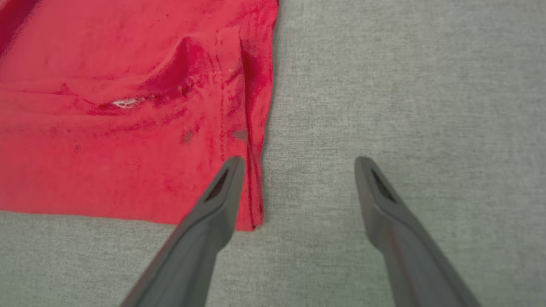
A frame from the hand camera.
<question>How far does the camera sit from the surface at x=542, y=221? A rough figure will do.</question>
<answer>12 centimetres</answer>
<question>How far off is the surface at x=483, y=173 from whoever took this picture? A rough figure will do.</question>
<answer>13 centimetres</answer>
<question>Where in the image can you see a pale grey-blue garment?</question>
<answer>not in view</answer>
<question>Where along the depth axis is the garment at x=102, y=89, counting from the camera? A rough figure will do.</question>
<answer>18 centimetres</answer>
